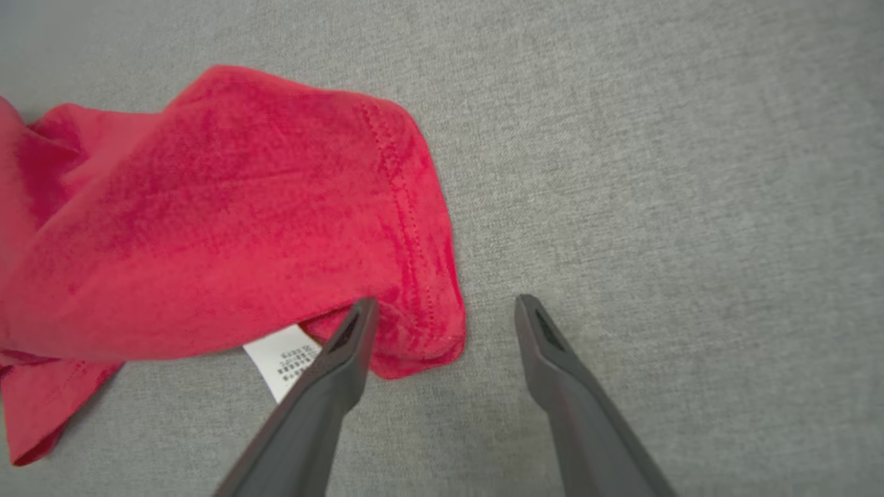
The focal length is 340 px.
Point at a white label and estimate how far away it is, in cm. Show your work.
Location: (280, 359)
Edges: (261, 374), (315, 341)
Apparent size = √((315 - 261)² + (374 - 341)²) = 63 px
True size ≈ 2.2 cm
Depth = focal length × true size / apparent size = 340 × 2.2 / 63 = 11.9 cm
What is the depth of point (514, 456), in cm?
10.3
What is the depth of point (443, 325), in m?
0.108
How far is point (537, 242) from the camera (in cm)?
10.7
